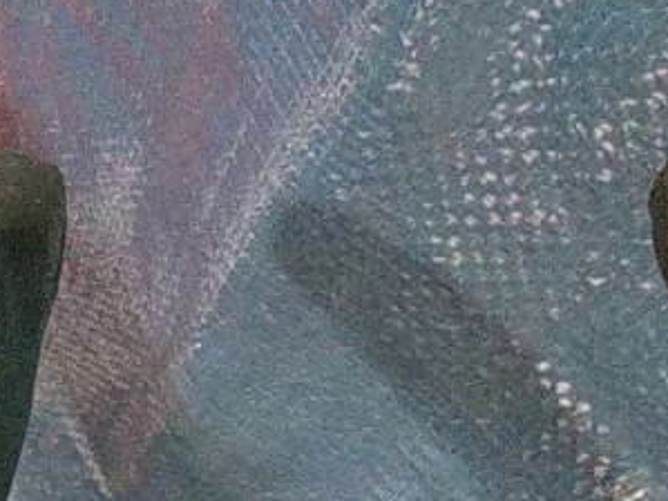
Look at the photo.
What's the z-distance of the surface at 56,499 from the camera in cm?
32.3 cm
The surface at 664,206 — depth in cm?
9.9 cm
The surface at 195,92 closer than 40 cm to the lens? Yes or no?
yes
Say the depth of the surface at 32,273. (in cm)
8.4 cm
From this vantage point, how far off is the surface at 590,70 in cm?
11.9 cm
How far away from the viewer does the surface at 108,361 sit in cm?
26.2 cm
